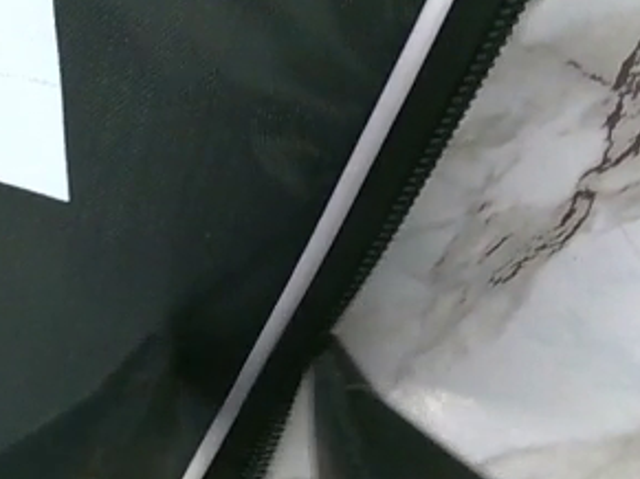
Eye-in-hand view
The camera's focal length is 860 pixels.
Where along the depth axis is the spot at (359, 31), counting from the camera? Use a full sentence.
The range from the camera to the spot at (359, 31) is 12.6 cm.
Where along the depth axis is the spot at (421, 411), counting from the camera? Use a full sentence.
The range from the camera to the spot at (421, 411) is 15.4 cm.
Where along the depth axis is the spot at (392, 93), counting from the camera? Use a full sentence.
The range from the camera to the spot at (392, 93) is 12.9 cm.
Where along the depth axis is the spot at (619, 475), counting from the camera? Use a full sentence.
The range from the camera to the spot at (619, 475) is 14.8 cm.
